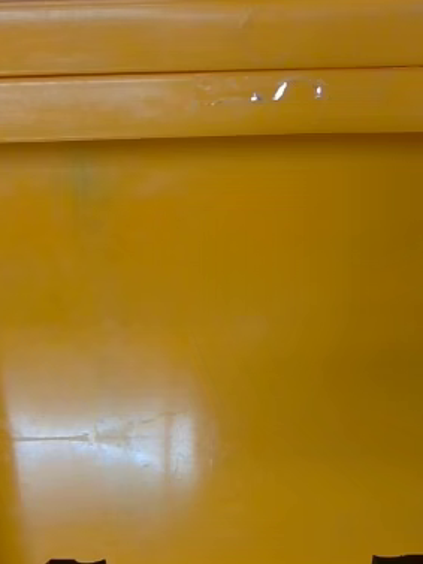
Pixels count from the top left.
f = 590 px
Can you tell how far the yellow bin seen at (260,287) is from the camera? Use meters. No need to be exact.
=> Its depth is about 0.23 m.
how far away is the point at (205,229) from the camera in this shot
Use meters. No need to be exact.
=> 0.22 m or so.
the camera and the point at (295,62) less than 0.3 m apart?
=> yes
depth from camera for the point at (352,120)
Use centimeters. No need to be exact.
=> Estimated at 14 cm.
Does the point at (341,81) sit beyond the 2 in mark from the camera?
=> yes
